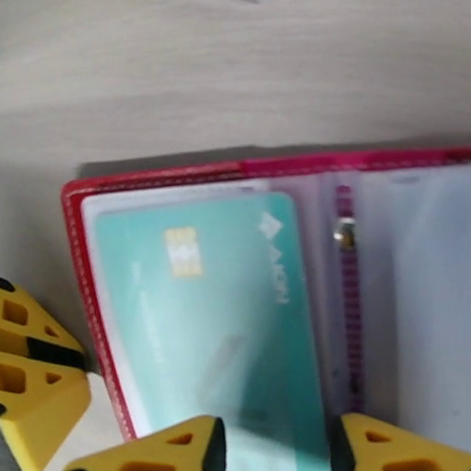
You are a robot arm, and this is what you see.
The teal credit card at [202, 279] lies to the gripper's left.
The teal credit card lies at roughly 0.10 metres from the camera.
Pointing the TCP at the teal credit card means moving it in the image up.
